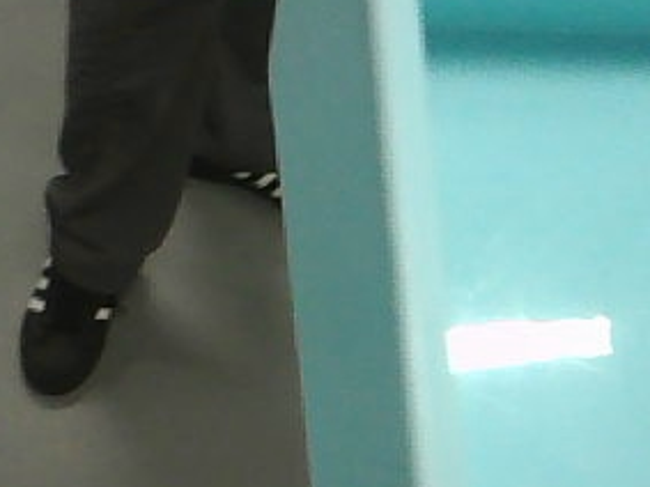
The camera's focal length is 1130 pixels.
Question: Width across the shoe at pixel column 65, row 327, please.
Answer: 10.0 centimetres

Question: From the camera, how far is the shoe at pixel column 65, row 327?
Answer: 138.7 centimetres

